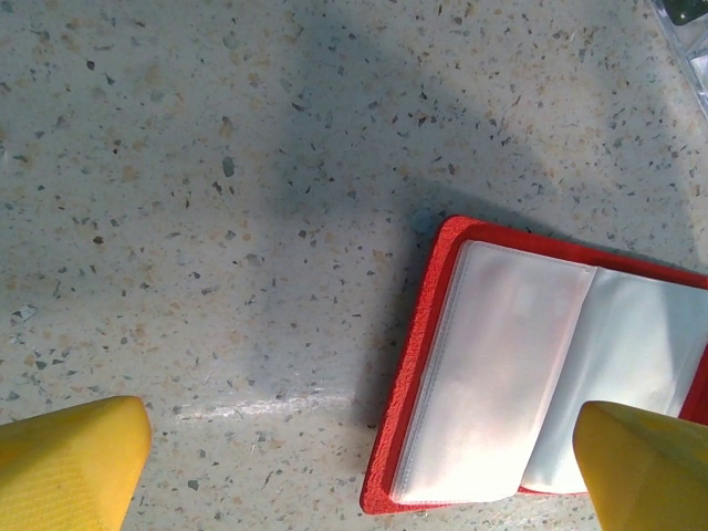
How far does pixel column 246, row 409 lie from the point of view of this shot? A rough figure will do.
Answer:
Roughly 14 centimeters
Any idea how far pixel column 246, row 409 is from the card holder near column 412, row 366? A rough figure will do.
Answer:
Roughly 6 centimeters
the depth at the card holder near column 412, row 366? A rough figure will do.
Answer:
Roughly 14 centimeters
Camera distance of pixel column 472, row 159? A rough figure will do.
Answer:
Roughly 14 centimeters
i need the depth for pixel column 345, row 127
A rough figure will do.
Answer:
Roughly 13 centimeters
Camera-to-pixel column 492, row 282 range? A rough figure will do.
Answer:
Roughly 14 centimeters
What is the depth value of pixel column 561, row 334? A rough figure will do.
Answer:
Roughly 16 centimeters
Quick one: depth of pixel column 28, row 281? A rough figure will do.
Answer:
Roughly 12 centimeters
